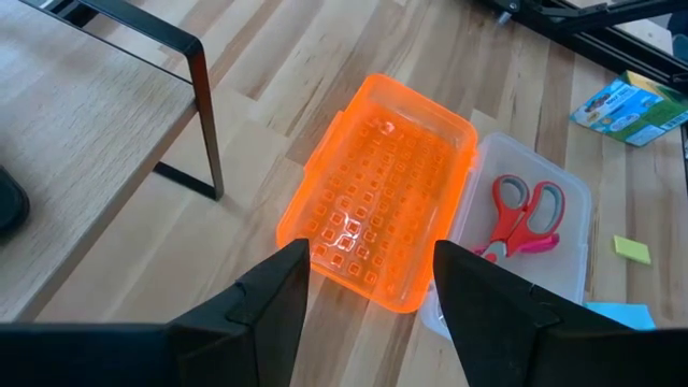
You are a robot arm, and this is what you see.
- If one sentence says the red-handled scissors is not left of centre and another says the red-handled scissors is not right of centre, which sentence is wrong, the second or the first?
- The second.
- Which direction, left or right, is a sideways-moving arm going if it passes over the red-handled scissors before the notepad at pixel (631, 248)?
- Right.
- If the camera turned toward the notepad and badly overshot, from which edge of the view would the notepad leave, left or right?
- Left.
